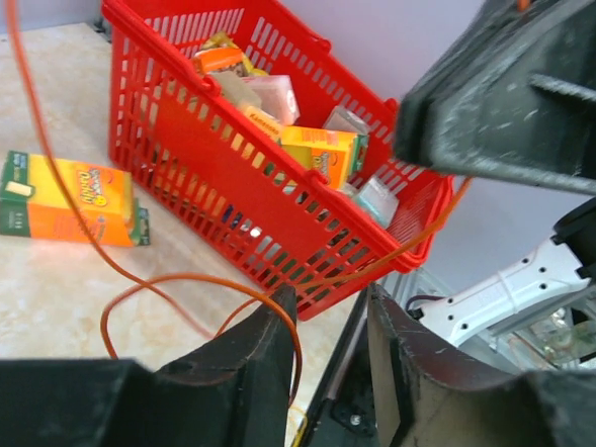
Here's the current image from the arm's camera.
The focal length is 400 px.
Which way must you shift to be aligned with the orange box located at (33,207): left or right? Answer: left
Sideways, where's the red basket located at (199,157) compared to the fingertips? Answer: left: 0.161 m
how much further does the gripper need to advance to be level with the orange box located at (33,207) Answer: 0.214 m
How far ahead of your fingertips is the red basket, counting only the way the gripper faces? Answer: 0.310 m
